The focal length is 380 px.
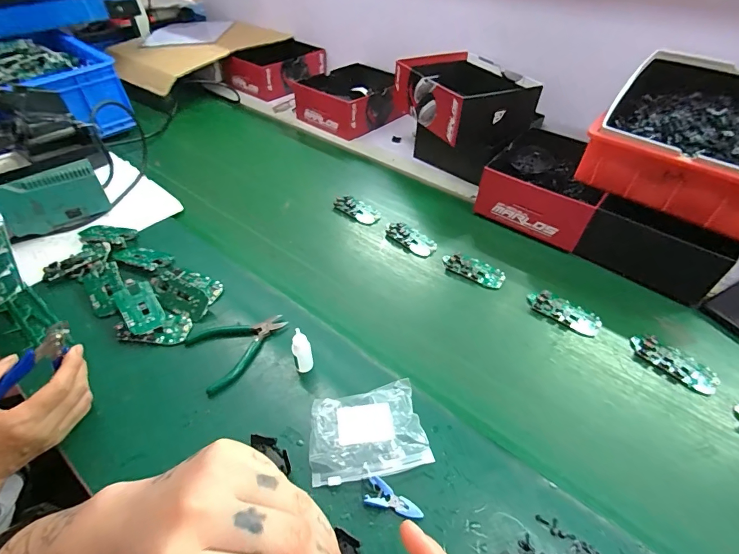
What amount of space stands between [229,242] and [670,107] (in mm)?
732

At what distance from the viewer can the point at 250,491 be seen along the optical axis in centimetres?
18.3

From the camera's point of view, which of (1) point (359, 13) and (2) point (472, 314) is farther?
(1) point (359, 13)

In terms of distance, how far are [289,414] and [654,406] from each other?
1.430 ft

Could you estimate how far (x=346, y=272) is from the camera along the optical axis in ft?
2.006

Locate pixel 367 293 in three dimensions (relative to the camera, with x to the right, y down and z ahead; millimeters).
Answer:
(-3, 24, 583)

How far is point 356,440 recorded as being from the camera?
0.415m

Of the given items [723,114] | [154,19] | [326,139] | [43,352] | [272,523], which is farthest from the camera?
[154,19]

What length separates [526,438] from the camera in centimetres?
42.6

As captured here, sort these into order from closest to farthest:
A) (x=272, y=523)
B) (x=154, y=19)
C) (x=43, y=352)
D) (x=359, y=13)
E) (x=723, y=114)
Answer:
1. (x=272, y=523)
2. (x=43, y=352)
3. (x=723, y=114)
4. (x=359, y=13)
5. (x=154, y=19)

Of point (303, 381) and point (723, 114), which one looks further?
point (723, 114)

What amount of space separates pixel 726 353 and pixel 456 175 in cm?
52.6

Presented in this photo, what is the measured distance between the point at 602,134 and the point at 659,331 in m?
0.302

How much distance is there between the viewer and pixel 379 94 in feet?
2.993

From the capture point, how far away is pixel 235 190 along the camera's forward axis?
756 millimetres

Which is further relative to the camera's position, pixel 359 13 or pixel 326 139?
pixel 359 13

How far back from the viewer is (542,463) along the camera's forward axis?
40.8 centimetres

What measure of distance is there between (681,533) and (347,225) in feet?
1.908

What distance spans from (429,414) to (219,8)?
1.528 metres

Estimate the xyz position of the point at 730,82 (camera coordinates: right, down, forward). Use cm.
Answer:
(54.2, -29.2, 57.3)

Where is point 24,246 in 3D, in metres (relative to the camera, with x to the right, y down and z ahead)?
(-0.570, -0.050, 0.632)

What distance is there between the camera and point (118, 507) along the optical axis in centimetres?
20.6

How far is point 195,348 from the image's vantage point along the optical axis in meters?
0.501
